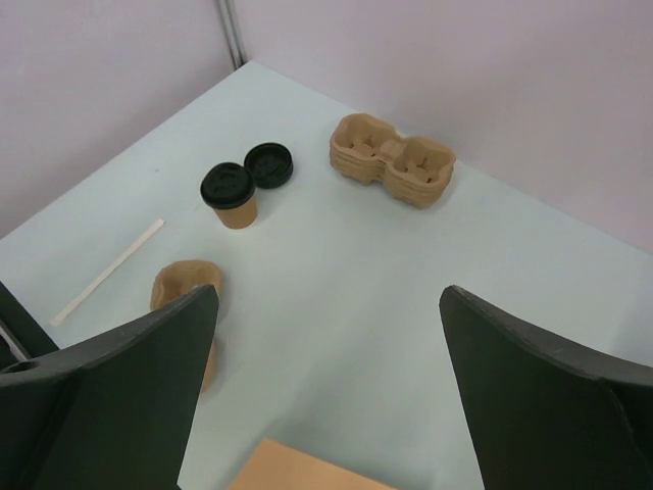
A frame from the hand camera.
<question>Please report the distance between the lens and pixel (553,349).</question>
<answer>8.5 cm.</answer>
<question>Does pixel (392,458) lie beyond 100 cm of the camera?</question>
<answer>No.</answer>
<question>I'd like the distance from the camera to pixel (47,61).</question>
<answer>69.3 cm.</answer>
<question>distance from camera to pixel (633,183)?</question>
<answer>58.3 cm.</answer>
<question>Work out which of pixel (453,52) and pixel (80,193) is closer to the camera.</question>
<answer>Pixel (453,52).</answer>
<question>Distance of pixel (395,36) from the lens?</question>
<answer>67.5 cm.</answer>
